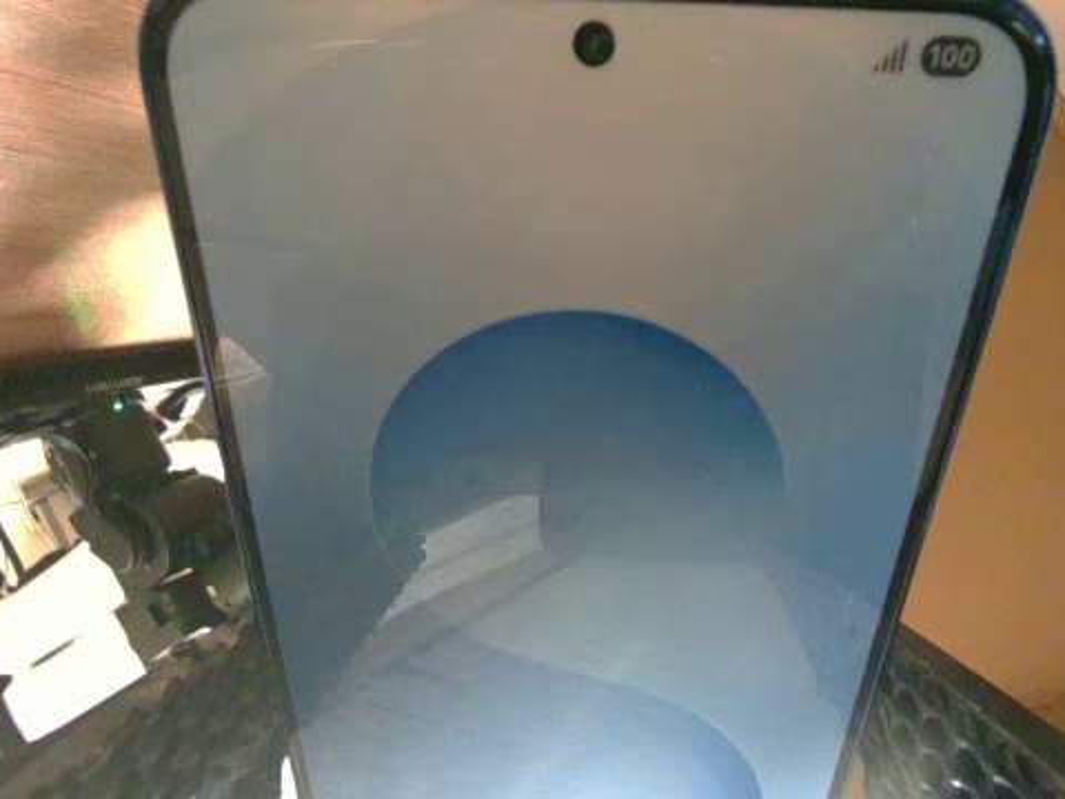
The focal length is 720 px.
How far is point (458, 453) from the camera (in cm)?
7.4
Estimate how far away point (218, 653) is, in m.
0.08
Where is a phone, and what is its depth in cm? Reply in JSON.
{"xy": [597, 236], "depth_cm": 6.4}
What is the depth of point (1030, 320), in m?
0.79
